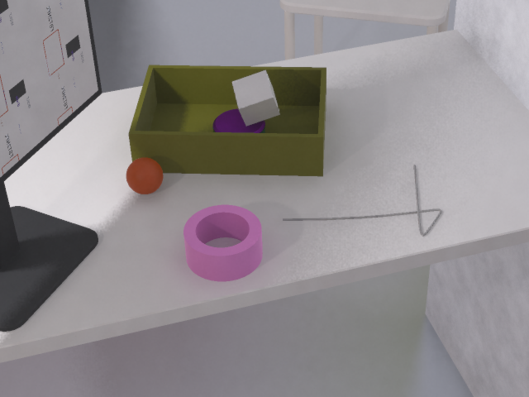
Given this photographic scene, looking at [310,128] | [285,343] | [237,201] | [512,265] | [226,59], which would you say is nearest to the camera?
[237,201]

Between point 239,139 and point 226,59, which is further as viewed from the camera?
point 226,59

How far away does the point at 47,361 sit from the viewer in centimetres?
236.1

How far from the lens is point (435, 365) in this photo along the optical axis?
2.320 m

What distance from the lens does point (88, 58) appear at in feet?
4.877

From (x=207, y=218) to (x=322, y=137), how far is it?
22.9 centimetres

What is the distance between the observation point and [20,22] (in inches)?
52.13

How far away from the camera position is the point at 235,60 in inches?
132.22

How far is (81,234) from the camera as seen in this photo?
150.0 cm

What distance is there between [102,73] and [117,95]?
1560 mm

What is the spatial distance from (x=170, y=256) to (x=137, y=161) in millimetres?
173

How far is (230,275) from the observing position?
1.422 metres

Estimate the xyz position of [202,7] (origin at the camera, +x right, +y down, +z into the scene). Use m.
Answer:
(-0.219, -0.679, 3.646)

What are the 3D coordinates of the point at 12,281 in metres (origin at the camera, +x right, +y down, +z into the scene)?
(-0.350, 0.115, 1.426)

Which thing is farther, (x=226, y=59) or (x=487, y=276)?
(x=226, y=59)

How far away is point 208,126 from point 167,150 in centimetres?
13.9

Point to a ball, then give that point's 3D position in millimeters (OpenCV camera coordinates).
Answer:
(144,175), at (-181, -34, 1546)

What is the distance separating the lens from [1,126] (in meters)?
1.346
